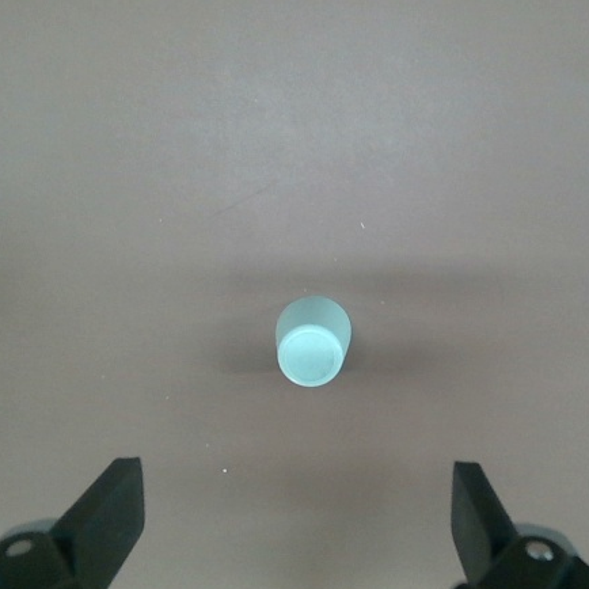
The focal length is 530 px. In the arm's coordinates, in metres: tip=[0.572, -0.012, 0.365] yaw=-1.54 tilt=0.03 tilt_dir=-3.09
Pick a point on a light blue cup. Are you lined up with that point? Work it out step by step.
Light blue cup: pixel (314, 329)
Going straight down, the gripper lands at: (322, 290)
Error right in the image ~ -0.007 m
Error up in the image ~ -0.020 m
Image right, in the arm's axes = (cos(yaw), sin(yaw)) = (cos(-1.54), sin(-1.54)) = (0.031, -1.000)
Image up, in the arm's axes = (-sin(yaw), cos(yaw)) = (1.000, 0.031)
Move = error right * image right + error up * image up = -0.007 * (0.031, -1.000) + (-0.020) * (1.000, 0.031) = (-0.020, 0.006) m
New position = tip + move = (0.572, -0.012) + (-0.020, 0.006) = (0.552, -0.006) m
Distance to move = sqrt((-0.020)**2 + 0.006**2) = 0.021 m
Lined up (within 0.02 m)? 0.021 >= 0.02, so no
